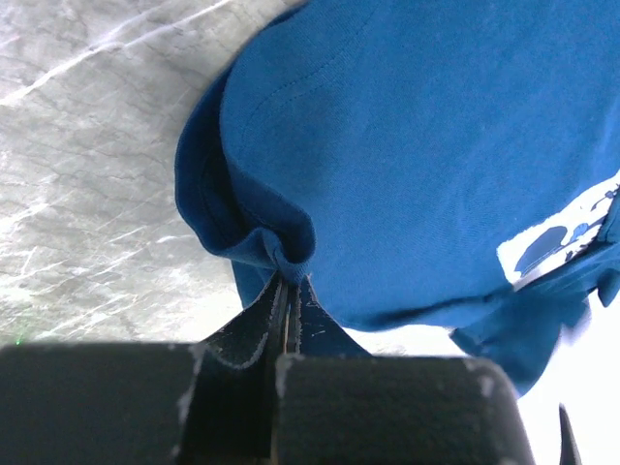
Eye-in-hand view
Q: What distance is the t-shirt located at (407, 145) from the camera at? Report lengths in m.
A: 0.183 m.
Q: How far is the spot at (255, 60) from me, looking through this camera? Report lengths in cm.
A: 12.7 cm.
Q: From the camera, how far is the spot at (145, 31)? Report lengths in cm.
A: 11.0 cm.
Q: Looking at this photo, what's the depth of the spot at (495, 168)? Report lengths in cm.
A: 22.4 cm.
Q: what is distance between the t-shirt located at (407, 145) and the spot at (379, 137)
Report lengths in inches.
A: 0.8 in.
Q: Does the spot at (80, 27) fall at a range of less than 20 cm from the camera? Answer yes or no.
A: Yes.
